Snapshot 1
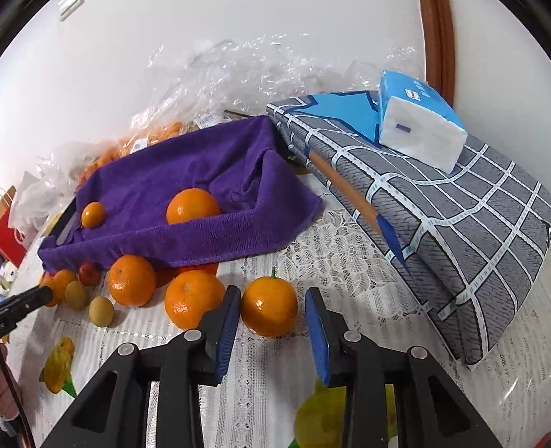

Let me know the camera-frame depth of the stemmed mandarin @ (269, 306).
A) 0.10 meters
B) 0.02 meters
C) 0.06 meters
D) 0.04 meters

A

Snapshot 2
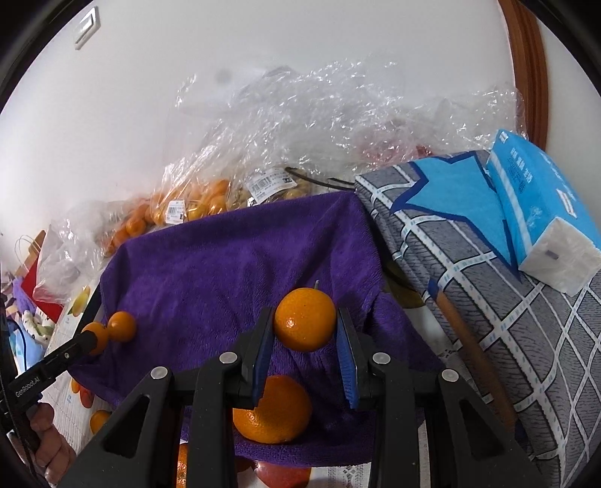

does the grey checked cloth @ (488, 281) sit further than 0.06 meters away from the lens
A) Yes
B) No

A

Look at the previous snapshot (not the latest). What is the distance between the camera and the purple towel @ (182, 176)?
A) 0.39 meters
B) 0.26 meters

B

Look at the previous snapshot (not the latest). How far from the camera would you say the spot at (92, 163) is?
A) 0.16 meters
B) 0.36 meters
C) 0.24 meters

B

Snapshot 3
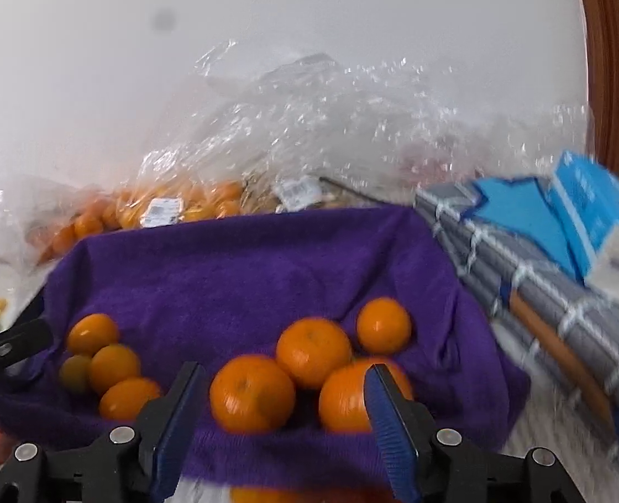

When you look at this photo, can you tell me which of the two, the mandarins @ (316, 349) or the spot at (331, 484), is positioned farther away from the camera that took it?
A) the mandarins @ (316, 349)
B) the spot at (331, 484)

A

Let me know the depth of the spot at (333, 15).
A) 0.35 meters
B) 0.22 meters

A

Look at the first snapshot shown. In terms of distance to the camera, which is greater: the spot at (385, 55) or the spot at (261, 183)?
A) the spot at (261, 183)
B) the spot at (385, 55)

B

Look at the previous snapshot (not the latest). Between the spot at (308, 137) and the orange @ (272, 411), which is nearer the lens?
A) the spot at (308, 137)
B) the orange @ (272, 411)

B

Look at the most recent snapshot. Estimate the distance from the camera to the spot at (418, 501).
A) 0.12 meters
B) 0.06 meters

B

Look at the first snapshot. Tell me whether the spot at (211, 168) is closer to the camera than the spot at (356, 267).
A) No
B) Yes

A

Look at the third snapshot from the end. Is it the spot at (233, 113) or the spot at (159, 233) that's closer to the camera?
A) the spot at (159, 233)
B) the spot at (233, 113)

A

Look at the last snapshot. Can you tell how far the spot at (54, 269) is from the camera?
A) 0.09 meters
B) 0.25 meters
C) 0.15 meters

B

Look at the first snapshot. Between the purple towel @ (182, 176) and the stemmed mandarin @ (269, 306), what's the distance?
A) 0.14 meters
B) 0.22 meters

B

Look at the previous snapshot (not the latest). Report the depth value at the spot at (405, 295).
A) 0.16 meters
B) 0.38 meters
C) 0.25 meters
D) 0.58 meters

A

